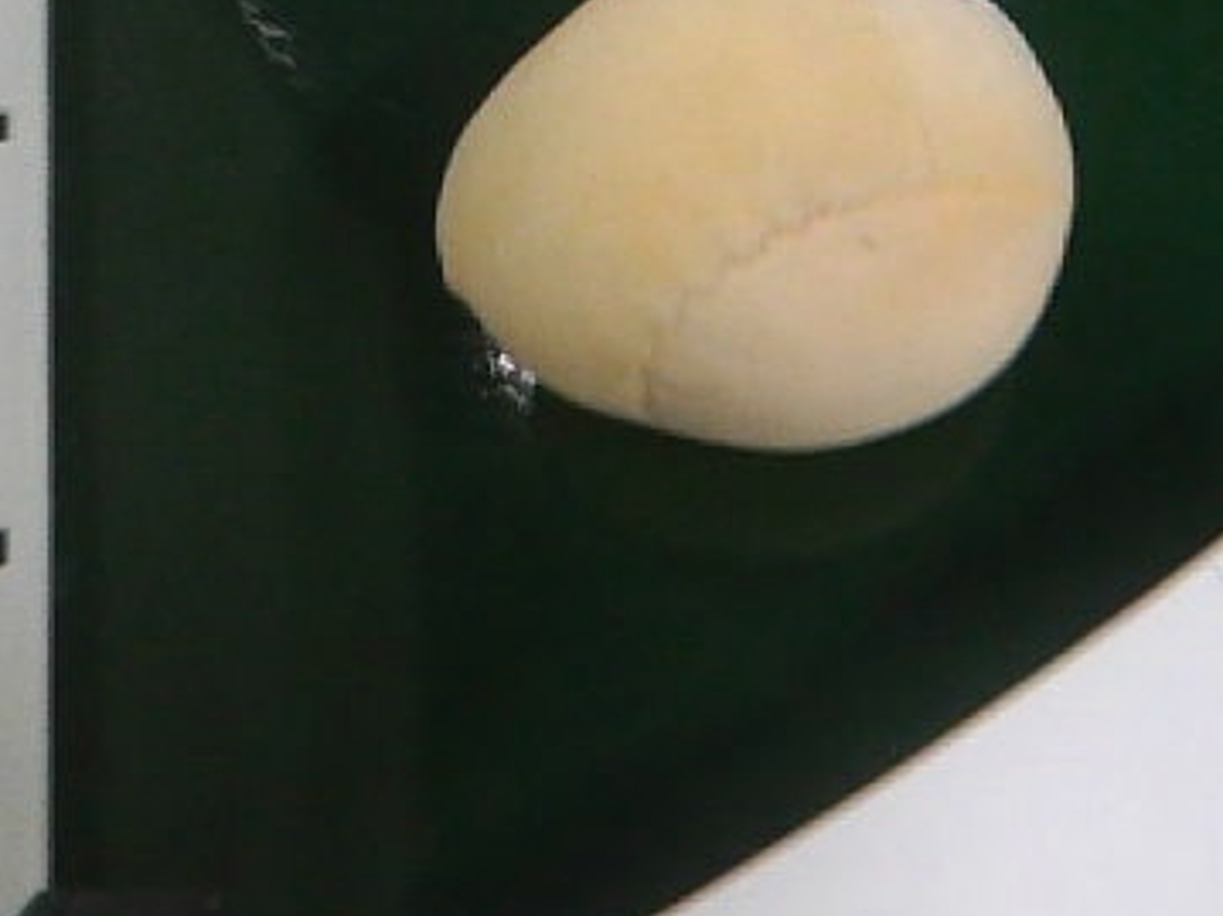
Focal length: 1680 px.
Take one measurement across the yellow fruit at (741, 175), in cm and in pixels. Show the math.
Actual size ≈ 9.1 cm
Opposite edges: (480, 106), (1060, 260)
Apparent size = √((1060 − 480)² + (260 − 106)²) = 600 px
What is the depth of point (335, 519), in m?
0.279
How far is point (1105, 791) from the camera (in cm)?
25.4
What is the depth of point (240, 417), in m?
0.286
